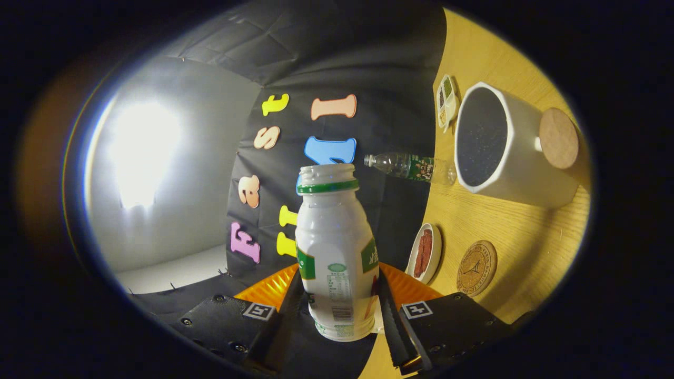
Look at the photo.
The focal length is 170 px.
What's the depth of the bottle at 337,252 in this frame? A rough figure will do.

89 millimetres

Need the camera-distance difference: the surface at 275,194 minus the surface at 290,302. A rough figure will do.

872 millimetres

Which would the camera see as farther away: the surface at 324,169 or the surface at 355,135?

the surface at 355,135

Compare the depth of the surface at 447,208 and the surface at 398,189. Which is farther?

the surface at 398,189

